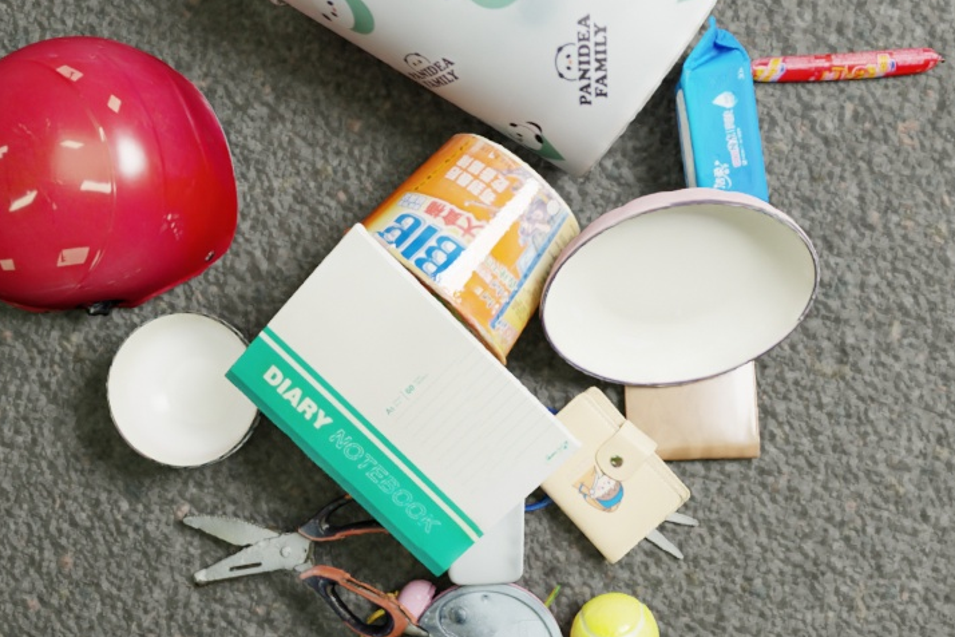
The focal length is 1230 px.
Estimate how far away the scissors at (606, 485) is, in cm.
94.7
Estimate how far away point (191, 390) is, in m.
0.90
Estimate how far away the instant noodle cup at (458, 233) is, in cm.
88.6
